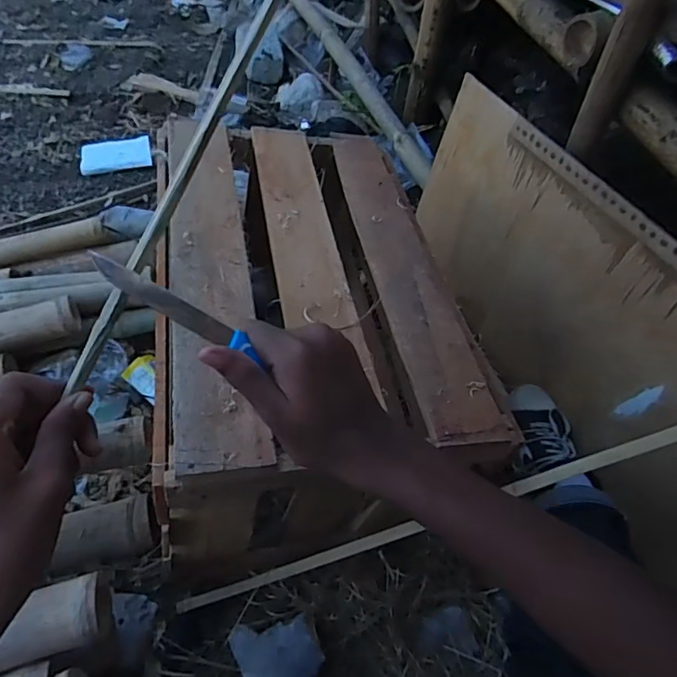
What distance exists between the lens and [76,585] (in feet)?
1.81

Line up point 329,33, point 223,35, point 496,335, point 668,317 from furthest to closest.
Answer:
1. point 223,35
2. point 329,33
3. point 496,335
4. point 668,317

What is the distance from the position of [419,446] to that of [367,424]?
0.123ft

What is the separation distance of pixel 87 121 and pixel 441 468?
154.0 centimetres

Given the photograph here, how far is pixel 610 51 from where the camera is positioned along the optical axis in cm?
66.6

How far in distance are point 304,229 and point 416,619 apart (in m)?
0.55

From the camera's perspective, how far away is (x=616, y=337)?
2.308 ft

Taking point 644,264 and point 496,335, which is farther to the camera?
point 496,335

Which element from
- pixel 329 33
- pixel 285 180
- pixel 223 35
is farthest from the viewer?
pixel 223 35

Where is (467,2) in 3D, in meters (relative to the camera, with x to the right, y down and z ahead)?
(0.356, -0.927, 1.405)

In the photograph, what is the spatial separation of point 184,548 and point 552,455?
506 mm

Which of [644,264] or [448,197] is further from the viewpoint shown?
[448,197]

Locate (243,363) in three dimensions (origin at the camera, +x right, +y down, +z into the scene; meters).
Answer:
(-0.055, 0.015, 0.297)

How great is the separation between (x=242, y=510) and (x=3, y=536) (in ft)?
1.09

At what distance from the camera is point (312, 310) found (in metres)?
0.58

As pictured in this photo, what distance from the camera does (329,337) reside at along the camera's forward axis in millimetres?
322

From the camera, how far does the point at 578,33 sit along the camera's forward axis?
2.406 feet

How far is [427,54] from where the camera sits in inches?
49.22

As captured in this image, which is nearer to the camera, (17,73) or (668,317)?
(668,317)

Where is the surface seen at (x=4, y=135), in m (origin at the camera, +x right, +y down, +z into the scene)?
(-0.915, -0.555, 1.392)

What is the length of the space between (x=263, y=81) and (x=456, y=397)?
1.41 metres

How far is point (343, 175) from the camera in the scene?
0.77 meters

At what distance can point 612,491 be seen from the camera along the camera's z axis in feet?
2.34
